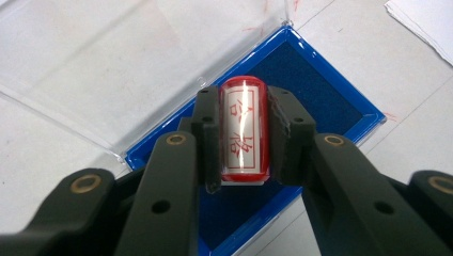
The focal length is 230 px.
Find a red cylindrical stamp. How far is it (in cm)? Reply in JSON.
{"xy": [243, 90], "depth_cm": 10.5}
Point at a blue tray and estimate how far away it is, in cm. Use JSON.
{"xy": [238, 210], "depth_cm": 12.9}
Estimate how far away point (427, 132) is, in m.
0.146
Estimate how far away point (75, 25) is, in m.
0.176
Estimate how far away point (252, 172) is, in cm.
10.0
